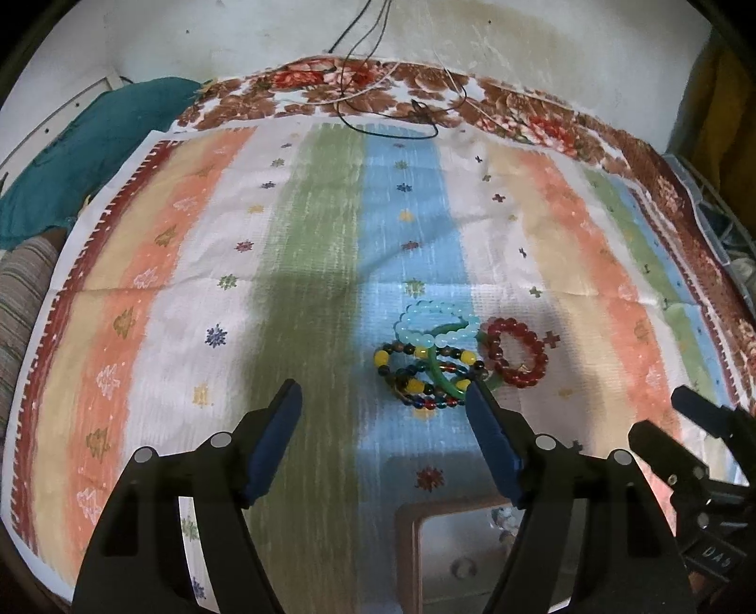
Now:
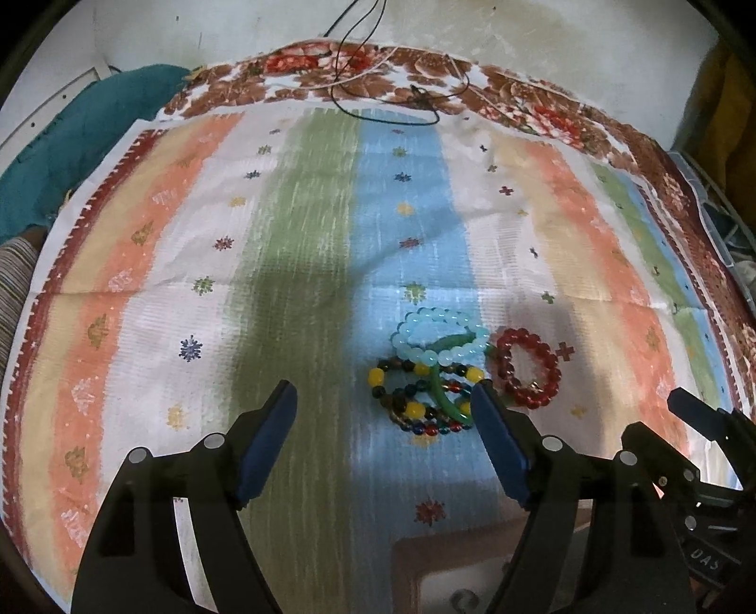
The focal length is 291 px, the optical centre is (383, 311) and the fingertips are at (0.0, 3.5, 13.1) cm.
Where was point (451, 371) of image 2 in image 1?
[447, 354]
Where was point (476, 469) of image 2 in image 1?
[471, 441]
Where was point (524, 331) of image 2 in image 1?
[512, 320]
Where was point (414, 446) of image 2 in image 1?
[414, 419]
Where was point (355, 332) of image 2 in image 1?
[364, 321]
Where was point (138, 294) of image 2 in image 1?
[165, 290]
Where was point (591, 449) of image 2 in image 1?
[578, 427]
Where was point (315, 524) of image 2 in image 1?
[327, 488]
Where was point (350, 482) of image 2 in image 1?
[359, 450]
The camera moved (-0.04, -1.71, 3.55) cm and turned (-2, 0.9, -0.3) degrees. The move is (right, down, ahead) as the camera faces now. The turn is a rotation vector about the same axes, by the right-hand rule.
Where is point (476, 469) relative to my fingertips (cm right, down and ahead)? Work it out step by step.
In image 1: (471, 441)
Lens distortion: too large to triangulate
Depth ≈ 18.1 cm
Right of the camera ≈ 6.8 cm
Down from the camera ≈ 11.5 cm
From the fingertips = (right, down, depth) - fingertips = (6.8, 11.5, 18.1) - (0.0, 3.5, 13.1) = (6.8, 8.0, 5.0) cm
Is that point where the fingertips would close? no
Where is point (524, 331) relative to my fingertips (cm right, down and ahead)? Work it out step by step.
In image 1: (512, 320)
Lens distortion: small
Corrected for the turn = (512, 320) rotated by (2, -0.9, 0.3) degrees = (506, 310)
Disparity in y = 310 - 331 = -21 px
Pixels from centre = 310 - 311 = -1 px
Depth = (focal length * move down - pixels from centre * move ahead) / disparity = (291 * (-1.71) - (-1) * 3.55) / (-21) = (-497.61 - (-3.55)) / (-21) = -494.06 / (-21) = 23.5 cm
Right of the camera ≈ 12.4 cm
Down from the camera ≈ 1.7 cm
From the fingertips = (right, down, depth) - fingertips = (12.4, 1.7, 23.5) - (0.0, 3.5, 13.1) = (12.4, -1.8, 10.4) cm
Is that point where the fingertips would close? no
